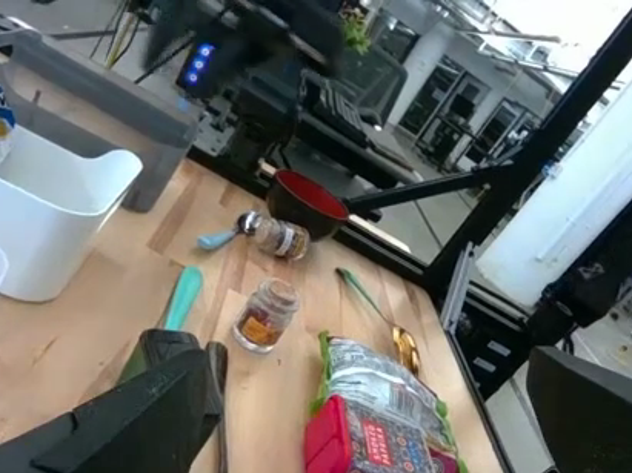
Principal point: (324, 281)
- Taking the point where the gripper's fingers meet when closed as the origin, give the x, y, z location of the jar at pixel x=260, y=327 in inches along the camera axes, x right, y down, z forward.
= (-2.5, 0.8, 12.4)
